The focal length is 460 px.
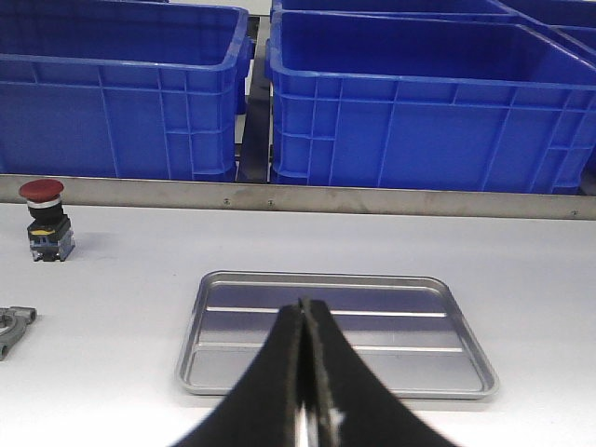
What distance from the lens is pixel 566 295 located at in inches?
18.09

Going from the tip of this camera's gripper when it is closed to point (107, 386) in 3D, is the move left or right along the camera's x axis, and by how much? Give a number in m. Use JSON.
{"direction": "left", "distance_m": 0.137}

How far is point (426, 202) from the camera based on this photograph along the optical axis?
59.9 centimetres

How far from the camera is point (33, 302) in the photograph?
0.41 meters

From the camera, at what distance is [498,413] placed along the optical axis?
1.071ft

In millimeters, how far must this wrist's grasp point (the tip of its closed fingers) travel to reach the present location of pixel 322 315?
15

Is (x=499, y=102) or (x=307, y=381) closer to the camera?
(x=307, y=381)

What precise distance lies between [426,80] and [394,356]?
0.31 metres

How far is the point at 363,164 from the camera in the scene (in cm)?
58.1

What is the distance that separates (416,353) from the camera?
0.37 metres

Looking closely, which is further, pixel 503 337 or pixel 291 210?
pixel 291 210

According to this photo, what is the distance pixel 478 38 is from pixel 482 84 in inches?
13.13

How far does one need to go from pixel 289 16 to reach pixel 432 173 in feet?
1.22

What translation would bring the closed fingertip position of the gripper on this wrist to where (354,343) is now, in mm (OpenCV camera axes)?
(46, 75, 262)

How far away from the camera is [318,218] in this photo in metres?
0.58

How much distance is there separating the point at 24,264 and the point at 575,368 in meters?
0.51

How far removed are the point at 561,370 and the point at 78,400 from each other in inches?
14.30

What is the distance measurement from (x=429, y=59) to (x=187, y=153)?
0.49 meters

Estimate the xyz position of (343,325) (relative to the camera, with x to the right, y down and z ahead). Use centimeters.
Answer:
(4.2, 9.8, 39.8)

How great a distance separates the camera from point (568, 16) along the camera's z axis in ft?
3.36

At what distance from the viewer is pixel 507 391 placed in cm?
34.5

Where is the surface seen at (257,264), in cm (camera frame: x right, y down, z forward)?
(-4.0, 5.4, 48.2)

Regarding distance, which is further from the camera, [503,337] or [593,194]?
[593,194]

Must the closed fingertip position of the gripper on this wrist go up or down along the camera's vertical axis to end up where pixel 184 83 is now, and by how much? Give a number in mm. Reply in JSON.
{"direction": "up", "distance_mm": 175}

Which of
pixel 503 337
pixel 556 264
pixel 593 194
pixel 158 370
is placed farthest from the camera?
pixel 593 194

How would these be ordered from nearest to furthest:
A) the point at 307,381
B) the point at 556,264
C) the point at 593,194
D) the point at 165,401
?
1. the point at 307,381
2. the point at 165,401
3. the point at 556,264
4. the point at 593,194

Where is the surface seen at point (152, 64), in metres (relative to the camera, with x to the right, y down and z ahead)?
(-0.154, -0.160, 0.498)
